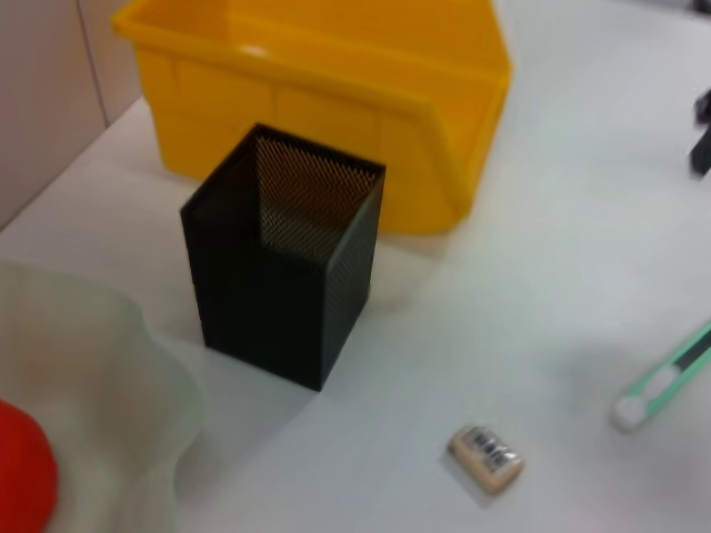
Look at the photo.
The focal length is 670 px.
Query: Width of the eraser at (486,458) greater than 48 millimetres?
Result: no
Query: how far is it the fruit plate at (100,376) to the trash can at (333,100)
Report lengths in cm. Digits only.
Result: 18.8
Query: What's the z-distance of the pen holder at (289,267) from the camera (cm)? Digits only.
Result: 29.4
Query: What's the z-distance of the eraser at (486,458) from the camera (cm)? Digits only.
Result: 33.7
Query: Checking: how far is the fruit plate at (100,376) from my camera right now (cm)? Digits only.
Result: 33.9
